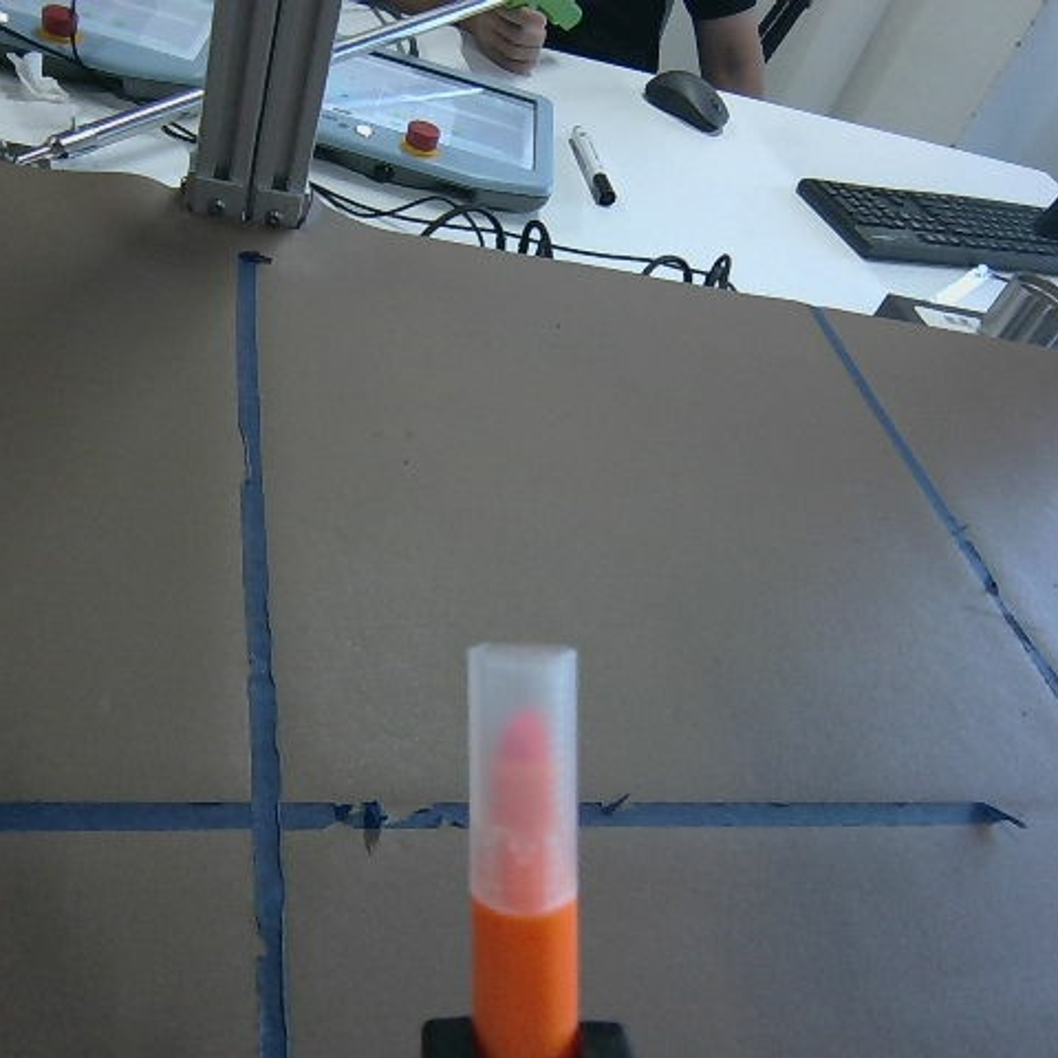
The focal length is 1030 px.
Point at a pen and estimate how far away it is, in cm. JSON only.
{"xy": [521, 684], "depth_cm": 14.9}
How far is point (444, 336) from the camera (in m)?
0.577
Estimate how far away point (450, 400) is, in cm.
53.9
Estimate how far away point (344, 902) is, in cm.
33.3
